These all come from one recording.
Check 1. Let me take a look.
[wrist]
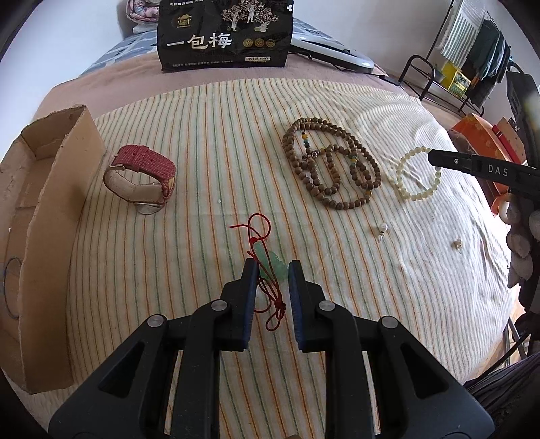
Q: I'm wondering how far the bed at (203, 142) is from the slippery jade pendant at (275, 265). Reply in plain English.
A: It's about 14.0 centimetres.
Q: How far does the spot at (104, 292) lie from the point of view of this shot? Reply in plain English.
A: Looks like 11.2 centimetres.
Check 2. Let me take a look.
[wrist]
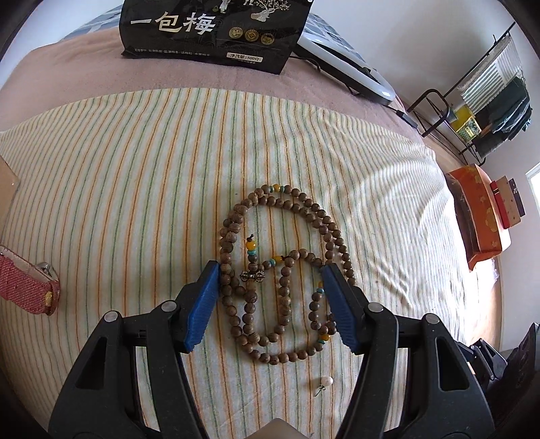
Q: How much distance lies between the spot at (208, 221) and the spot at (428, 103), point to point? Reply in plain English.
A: Roughly 235.1 centimetres in a straight line.
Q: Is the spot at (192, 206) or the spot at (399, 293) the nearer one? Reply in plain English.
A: The spot at (192, 206) is closest.
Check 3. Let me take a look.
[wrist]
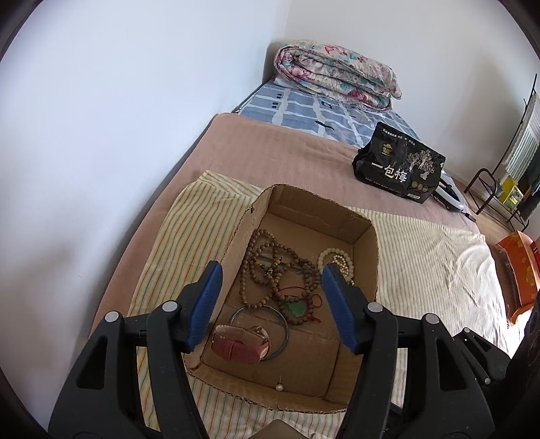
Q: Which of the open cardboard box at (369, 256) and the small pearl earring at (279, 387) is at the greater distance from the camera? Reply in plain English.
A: It would be the open cardboard box.
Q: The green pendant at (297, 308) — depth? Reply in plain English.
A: About 24.0 centimetres.
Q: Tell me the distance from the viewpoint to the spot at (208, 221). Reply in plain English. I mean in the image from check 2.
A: About 13.0 centimetres from the camera.
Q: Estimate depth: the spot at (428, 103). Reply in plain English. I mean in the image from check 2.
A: 142.7 centimetres, roughly.
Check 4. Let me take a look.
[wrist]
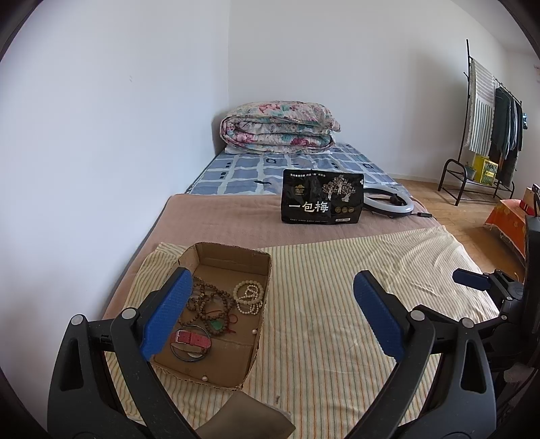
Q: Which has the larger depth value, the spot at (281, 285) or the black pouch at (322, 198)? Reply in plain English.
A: the black pouch at (322, 198)
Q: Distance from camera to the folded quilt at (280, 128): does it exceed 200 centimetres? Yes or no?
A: no
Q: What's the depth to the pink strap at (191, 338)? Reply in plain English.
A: The pink strap at (191, 338) sits about 23.8 centimetres away.
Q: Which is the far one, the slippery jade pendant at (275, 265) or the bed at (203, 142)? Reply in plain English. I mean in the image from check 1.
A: It would be the bed.
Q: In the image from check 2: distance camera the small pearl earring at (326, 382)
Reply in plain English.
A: The small pearl earring at (326, 382) sits about 10.6 centimetres away.
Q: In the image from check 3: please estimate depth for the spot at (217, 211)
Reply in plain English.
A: It's roughly 31.8 centimetres from the lens.
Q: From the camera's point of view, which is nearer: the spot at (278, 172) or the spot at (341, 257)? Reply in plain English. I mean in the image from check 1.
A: The spot at (341, 257), it seems.
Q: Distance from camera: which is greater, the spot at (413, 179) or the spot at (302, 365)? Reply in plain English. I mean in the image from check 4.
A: I'd go with the spot at (413, 179).
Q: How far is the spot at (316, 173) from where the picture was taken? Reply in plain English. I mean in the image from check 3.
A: Estimated at 45.0 centimetres.
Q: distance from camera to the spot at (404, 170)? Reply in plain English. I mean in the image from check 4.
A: Somewhere near 180.1 centimetres.
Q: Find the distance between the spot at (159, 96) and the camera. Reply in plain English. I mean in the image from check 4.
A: 52.0 centimetres from the camera.
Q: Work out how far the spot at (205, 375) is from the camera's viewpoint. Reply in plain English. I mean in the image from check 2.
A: The camera is 9.0 centimetres from the spot at (205, 375).
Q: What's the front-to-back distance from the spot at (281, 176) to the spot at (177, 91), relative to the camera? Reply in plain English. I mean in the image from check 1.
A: Roughly 4.9 centimetres.
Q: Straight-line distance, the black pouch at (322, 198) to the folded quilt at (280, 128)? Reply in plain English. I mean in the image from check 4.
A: I'd say 79.6 centimetres.
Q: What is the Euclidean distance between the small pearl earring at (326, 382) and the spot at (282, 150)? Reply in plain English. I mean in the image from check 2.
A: Estimated: 18.8 centimetres.
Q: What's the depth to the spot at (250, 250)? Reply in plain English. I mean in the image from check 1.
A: Maybe 14.8 centimetres.
